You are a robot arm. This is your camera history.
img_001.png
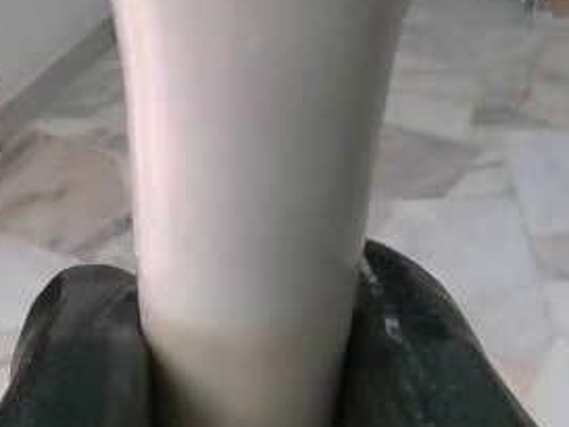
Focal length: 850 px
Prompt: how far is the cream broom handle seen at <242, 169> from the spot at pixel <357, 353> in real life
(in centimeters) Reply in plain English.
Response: Between the spot at pixel <357, 353> and the cream broom handle seen at <242, 169>, the distance is 2.7 cm.

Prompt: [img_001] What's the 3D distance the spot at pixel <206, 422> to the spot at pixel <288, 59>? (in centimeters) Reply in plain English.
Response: The actual distance between the spot at pixel <206, 422> and the spot at pixel <288, 59> is close to 3.5 cm.

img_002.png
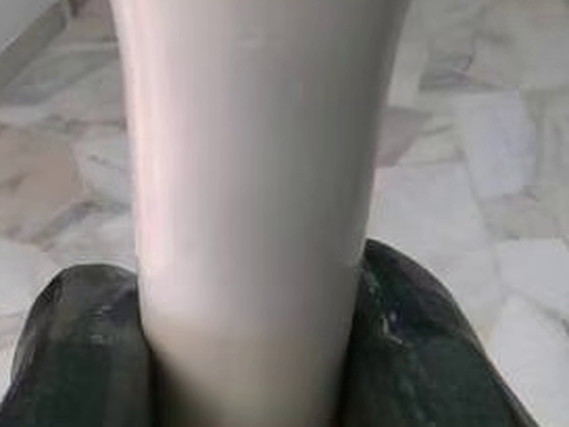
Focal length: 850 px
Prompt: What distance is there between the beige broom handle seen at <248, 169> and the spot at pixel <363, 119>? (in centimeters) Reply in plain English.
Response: The actual distance between the beige broom handle seen at <248, 169> and the spot at pixel <363, 119> is close to 1.0 cm.

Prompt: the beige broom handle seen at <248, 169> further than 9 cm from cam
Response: Nope

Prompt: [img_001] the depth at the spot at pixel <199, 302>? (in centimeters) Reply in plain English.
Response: From where the picture was taken, the spot at pixel <199, 302> is about 7.2 cm away.

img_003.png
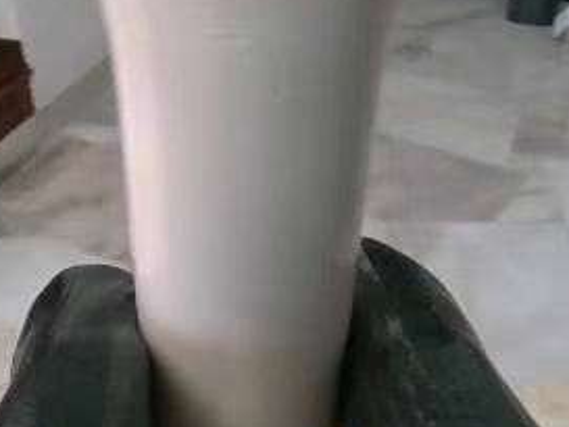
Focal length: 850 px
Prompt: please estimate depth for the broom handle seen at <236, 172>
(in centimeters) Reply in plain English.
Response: Seen from the camera, the broom handle seen at <236, 172> lies at a depth of 6.5 cm.

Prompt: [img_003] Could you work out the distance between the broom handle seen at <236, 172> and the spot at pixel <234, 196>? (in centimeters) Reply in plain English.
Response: As the crow flies, the broom handle seen at <236, 172> to the spot at pixel <234, 196> is 0.2 cm.

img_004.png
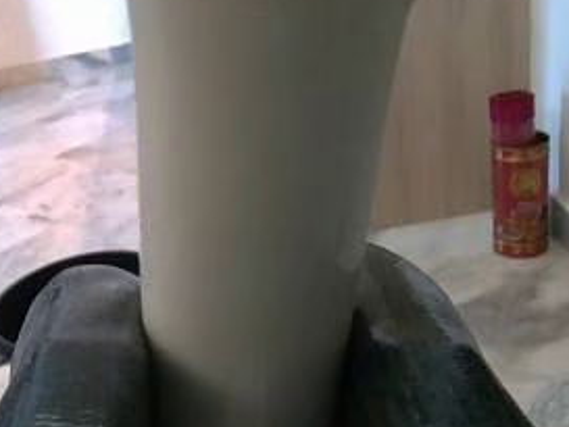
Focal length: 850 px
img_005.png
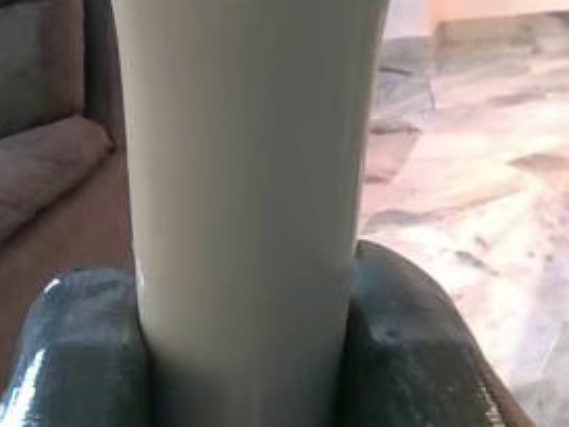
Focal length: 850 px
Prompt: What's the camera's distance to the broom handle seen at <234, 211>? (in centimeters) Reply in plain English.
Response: The estimated depth of the broom handle seen at <234, 211> from the camera is 7.1 cm.

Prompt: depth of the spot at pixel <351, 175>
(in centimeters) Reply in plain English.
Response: The depth of the spot at pixel <351, 175> is 7.6 cm.

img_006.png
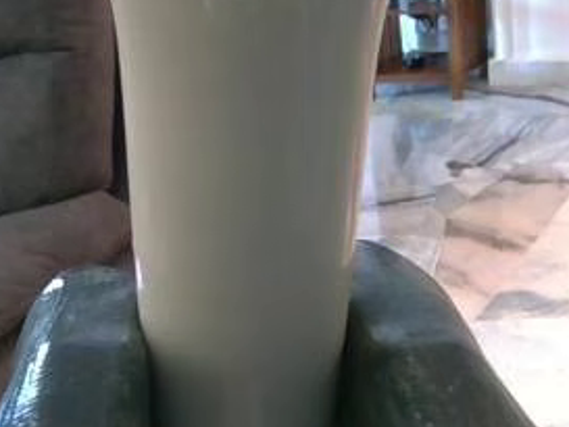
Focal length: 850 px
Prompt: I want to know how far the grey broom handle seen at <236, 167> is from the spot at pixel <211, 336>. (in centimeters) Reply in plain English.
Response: Straight-line distance, the grey broom handle seen at <236, 167> to the spot at pixel <211, 336>: 1.6 cm.

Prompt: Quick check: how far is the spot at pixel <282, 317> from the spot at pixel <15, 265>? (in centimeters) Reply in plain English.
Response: The direct distance between the spot at pixel <282, 317> and the spot at pixel <15, 265> works out to 82.2 cm.

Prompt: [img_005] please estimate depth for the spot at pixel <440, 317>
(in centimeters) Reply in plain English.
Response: The z-distance from the camera to the spot at pixel <440, 317> is 8.8 cm.

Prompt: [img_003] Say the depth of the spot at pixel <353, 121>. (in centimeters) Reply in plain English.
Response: Along the camera's viewing axis, the spot at pixel <353, 121> is 6.8 cm out.

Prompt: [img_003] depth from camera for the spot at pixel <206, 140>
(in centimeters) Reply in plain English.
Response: The camera sees the spot at pixel <206, 140> at a depth of 6.4 cm.

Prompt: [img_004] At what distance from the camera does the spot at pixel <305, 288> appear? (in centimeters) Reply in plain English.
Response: The depth of the spot at pixel <305, 288> is 7.2 cm.

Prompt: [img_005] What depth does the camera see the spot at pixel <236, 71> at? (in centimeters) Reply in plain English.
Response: The camera sees the spot at pixel <236, 71> at a depth of 6.5 cm.

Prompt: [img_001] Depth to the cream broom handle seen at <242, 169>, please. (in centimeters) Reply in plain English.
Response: The cream broom handle seen at <242, 169> appears at a camera distance of 6.7 cm.

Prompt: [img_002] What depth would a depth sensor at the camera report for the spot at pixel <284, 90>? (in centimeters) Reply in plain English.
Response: From the look of it, the spot at pixel <284, 90> is 6.3 cm from the camera.

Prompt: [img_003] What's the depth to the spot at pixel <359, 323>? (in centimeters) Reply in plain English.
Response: The spot at pixel <359, 323> lies at roughly 8.6 cm from the camera.

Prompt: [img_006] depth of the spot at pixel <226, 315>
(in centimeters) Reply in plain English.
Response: The camera is separated from the spot at pixel <226, 315> by 7.4 cm.

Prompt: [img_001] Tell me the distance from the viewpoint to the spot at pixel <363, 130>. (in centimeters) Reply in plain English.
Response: The distance between the camera and the spot at pixel <363, 130> comes out to 7.0 cm.

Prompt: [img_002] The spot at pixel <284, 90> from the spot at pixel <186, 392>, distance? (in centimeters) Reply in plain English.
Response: Between the spot at pixel <284, 90> and the spot at pixel <186, 392>, the distance is 3.1 cm.

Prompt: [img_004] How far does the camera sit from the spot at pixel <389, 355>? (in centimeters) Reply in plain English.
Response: The spot at pixel <389, 355> is at a depth of 7.7 cm.

